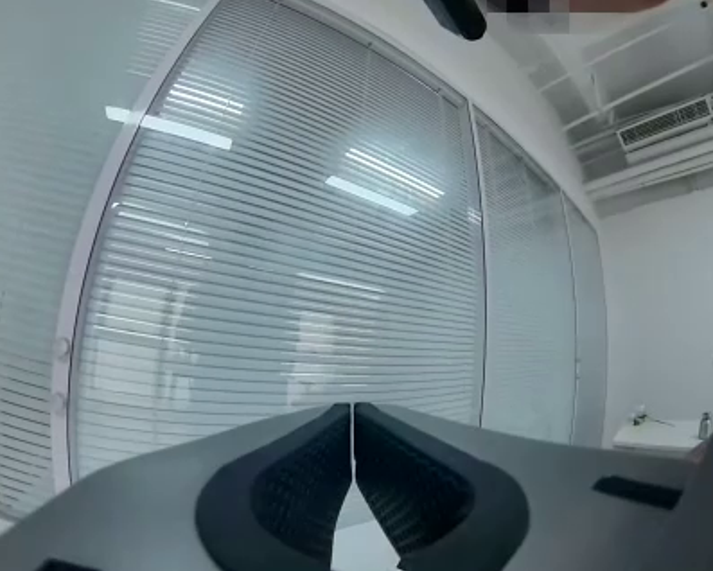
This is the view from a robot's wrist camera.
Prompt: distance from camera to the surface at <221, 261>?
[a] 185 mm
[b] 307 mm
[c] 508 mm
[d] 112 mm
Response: c

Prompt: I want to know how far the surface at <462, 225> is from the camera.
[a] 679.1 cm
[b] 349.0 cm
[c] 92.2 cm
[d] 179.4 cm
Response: c

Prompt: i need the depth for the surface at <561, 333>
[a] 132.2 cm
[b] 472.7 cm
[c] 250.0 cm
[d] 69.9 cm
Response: a

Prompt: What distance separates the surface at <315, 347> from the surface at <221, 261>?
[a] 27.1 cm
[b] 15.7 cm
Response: a

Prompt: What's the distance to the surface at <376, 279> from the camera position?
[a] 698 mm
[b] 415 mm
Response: a

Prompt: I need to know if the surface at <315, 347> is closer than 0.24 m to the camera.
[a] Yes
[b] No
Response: b

